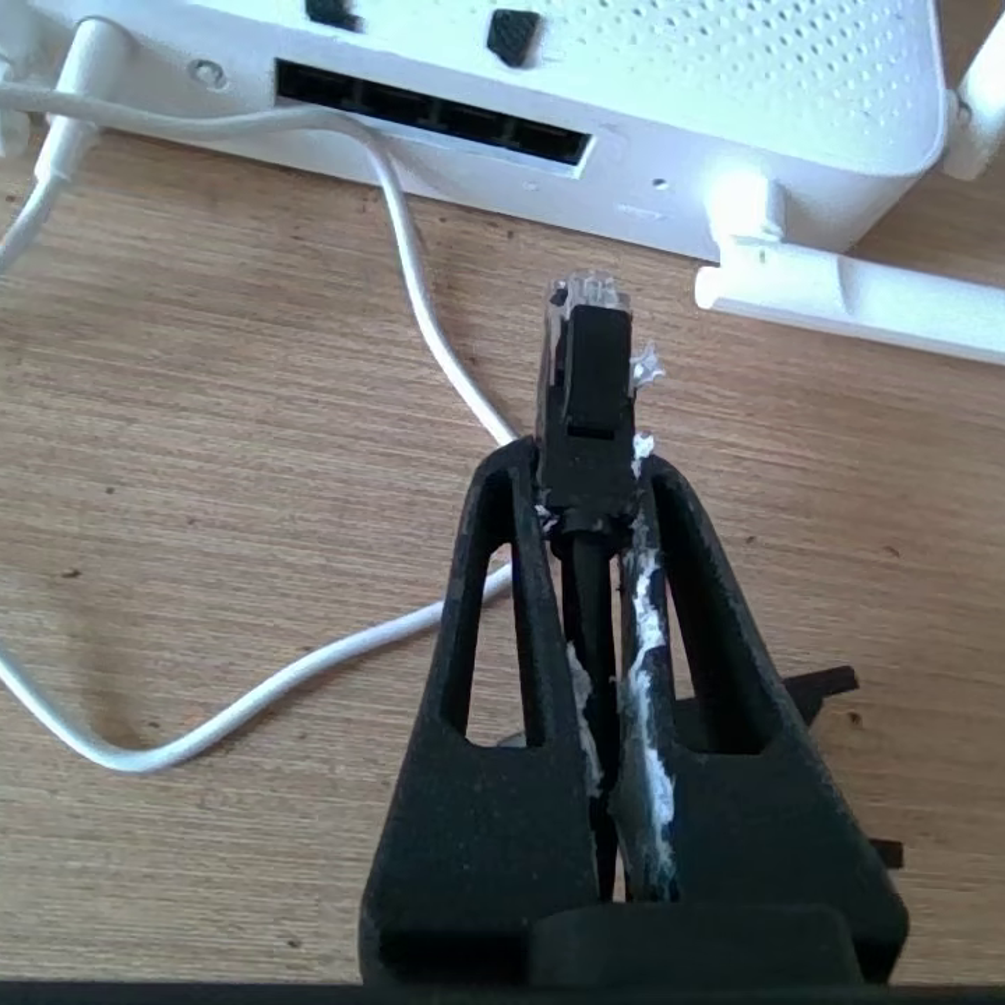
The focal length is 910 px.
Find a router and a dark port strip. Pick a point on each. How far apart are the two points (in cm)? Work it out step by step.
Router: at (665, 124), depth ≈ 15.2 cm
Dark port strip: at (433, 113), depth ≈ 15.9 cm
Offset across the image ≈ 4.0 cm
Depth offset = 15.9 − 15.2 = 0.7 cm
Total distance = √(offset across the image² + depth offset²) = √(4.0² + 0.7²) = 4.1 cm
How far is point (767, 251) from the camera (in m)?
0.155
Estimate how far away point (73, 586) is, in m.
0.139
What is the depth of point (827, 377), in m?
0.184
